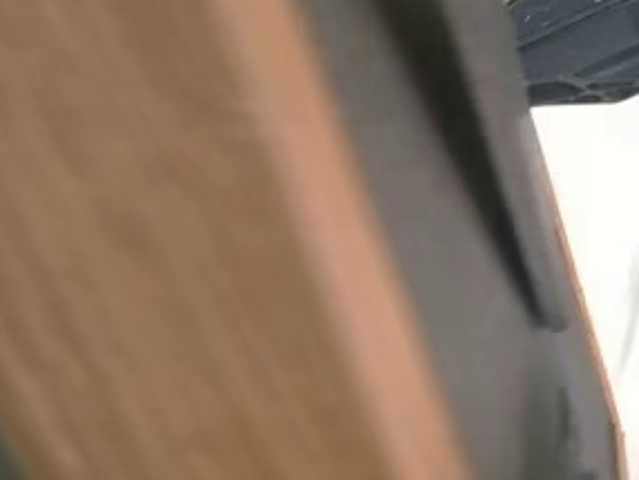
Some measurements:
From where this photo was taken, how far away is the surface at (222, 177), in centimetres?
It's 5.6 centimetres away.
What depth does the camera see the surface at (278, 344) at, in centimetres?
Its depth is about 5.5 centimetres.
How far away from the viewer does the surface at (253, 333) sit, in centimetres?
About 5.5 centimetres.
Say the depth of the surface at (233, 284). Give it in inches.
That's 2.2 inches.
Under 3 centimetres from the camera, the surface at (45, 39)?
No.
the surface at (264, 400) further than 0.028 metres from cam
Yes.
